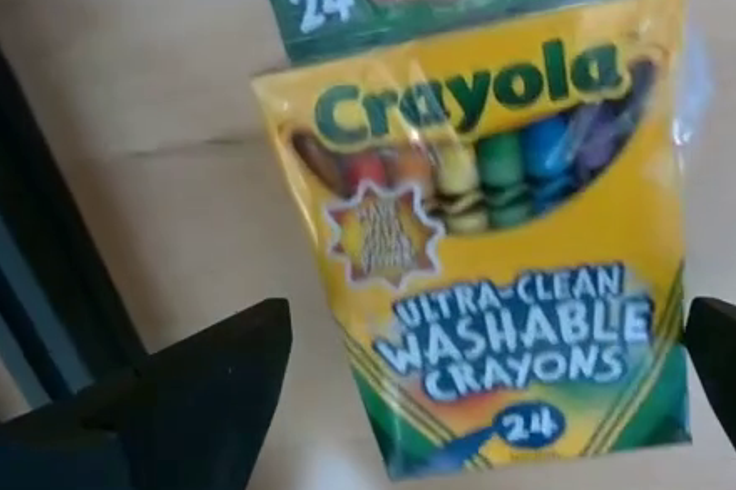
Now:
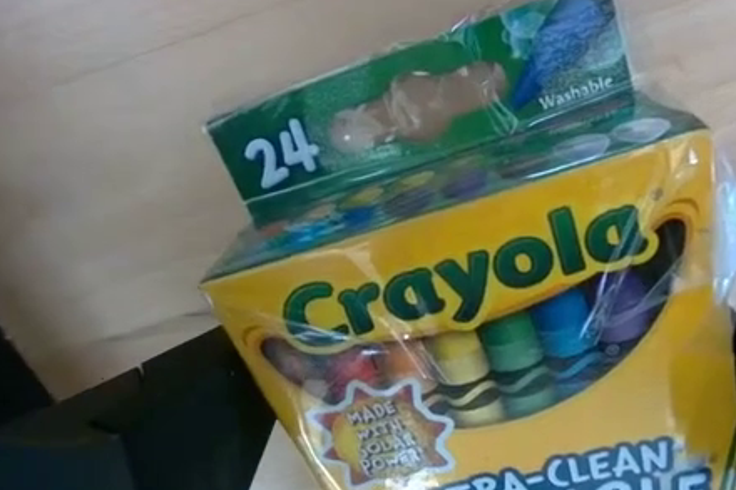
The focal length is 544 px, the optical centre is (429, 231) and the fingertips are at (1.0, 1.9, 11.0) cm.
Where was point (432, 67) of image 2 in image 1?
out of view
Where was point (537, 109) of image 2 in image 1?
out of view
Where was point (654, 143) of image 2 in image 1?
out of view
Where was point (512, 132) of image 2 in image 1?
[522, 2]
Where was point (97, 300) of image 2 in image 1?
[130, 115]
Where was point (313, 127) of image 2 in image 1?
out of view
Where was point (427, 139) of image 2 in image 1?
[449, 2]
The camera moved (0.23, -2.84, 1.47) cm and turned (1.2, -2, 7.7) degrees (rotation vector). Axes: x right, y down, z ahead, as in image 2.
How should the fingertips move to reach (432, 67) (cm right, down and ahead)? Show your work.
Same point in image 1: out of view, so can't triangulate
Depth ≈ 9.1 cm
Right of the camera = (x - centre x) · depth / focal length = (432 - 429) · 9.1 / 544 = 0.1 cm
Down from the camera = (y - centre y) · depth / focal length = (67 - 231) · 9.1 / 544 = -2.7 cm
Offset = (right, down, depth) - fingertips = (0.1, -2.7, 9.1) - (1.0, 1.9, 11.0) = (-0.9, -4.6, -1.9) cm
Between the fingers? no
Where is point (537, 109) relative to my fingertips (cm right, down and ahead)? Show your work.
Same point in image 1: out of view, so can't triangulate
Depth ≈ 9.2 cm
Right of the camera = (x - centre x) · depth / focal length = (537 - 429) · 9.2 / 544 = 1.8 cm
Down from the camera = (y - centre y) · depth / focal length = (109 - 231) · 9.2 / 544 = -2.1 cm
Offset = (right, down, depth) - fingertips = (1.8, -2.1, 9.2) - (1.0, 1.9, 11.0) = (0.8, -4.0, -1.8) cm
Between the fingers? no
